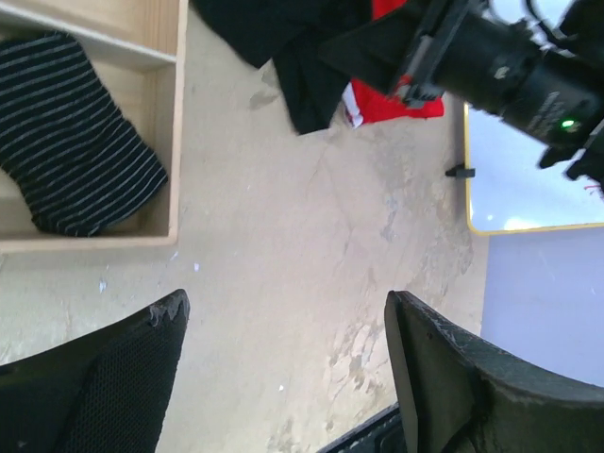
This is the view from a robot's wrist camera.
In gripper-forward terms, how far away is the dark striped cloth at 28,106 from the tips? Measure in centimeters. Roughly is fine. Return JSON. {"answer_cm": 10}
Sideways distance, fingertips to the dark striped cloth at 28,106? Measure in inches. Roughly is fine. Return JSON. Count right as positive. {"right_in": -5}
